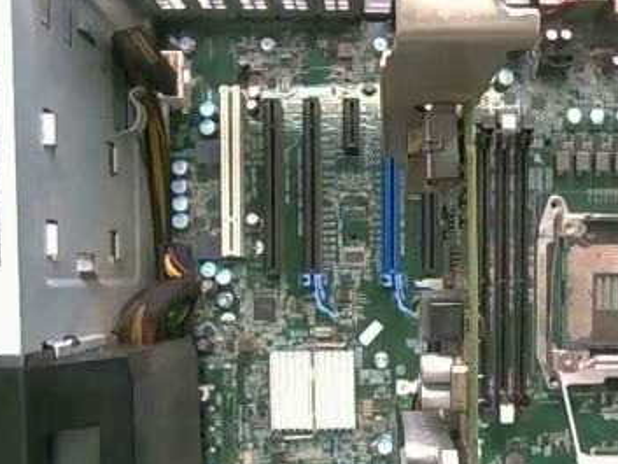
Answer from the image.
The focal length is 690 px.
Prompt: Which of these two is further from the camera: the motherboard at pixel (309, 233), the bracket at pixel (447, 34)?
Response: The motherboard.

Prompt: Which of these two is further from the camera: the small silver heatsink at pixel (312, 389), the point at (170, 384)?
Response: The small silver heatsink at pixel (312, 389).

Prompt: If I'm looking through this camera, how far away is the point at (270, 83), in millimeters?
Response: 375 mm.

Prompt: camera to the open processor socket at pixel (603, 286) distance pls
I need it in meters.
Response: 0.351 m.

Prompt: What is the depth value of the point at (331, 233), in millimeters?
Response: 366 mm.

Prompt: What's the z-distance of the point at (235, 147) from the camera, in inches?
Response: 14.1 in.

